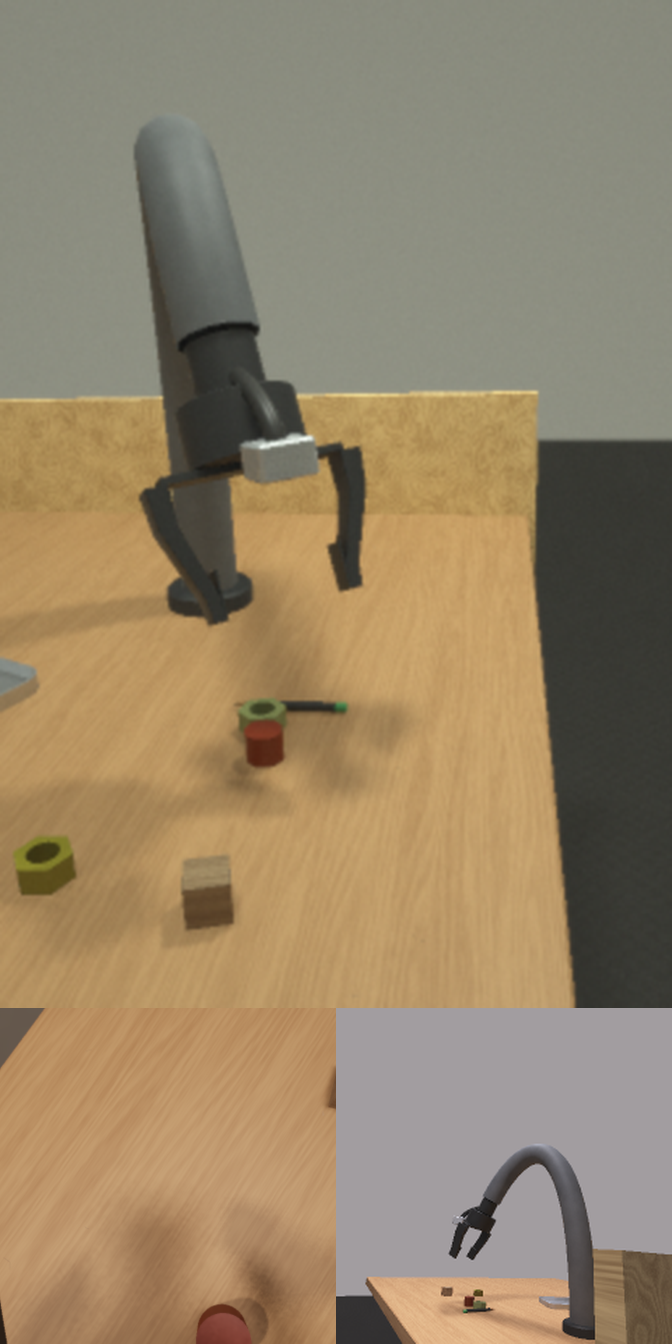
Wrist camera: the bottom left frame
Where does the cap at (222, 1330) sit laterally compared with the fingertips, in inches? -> Maybe 0.7 inches right.
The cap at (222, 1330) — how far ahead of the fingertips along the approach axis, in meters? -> Looks like 0.083 meters.
